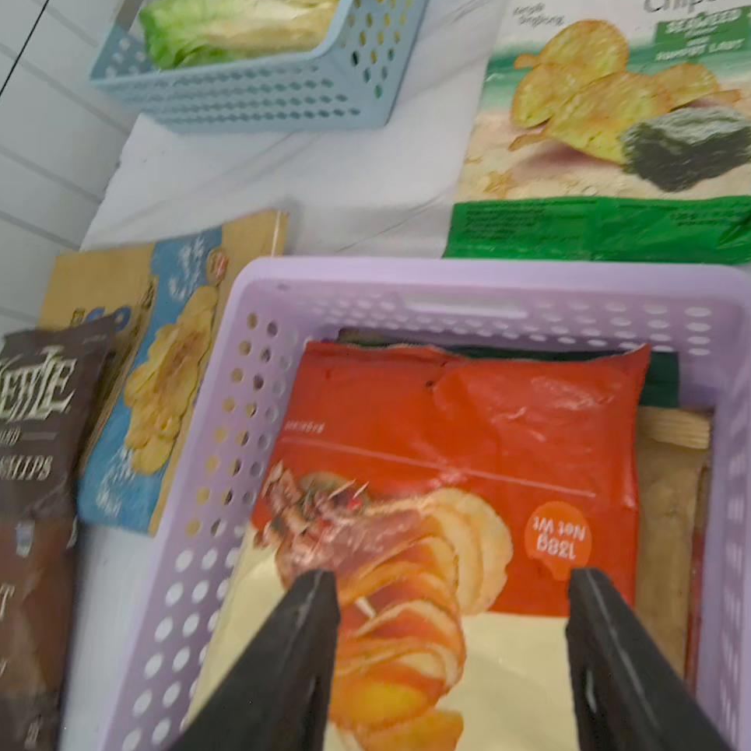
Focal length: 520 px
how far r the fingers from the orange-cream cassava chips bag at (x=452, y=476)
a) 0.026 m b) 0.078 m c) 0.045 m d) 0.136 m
d) 0.136 m
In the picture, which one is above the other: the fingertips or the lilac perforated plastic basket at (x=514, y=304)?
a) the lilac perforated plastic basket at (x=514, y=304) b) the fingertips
a) the lilac perforated plastic basket at (x=514, y=304)
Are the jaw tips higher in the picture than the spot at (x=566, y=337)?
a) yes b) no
b) no
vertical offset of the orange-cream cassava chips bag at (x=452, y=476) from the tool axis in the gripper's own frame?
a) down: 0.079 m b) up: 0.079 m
a) down: 0.079 m
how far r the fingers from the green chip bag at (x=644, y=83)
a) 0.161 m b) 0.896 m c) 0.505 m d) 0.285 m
d) 0.285 m
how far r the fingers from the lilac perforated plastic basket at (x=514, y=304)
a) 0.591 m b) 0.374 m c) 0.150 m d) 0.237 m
c) 0.150 m
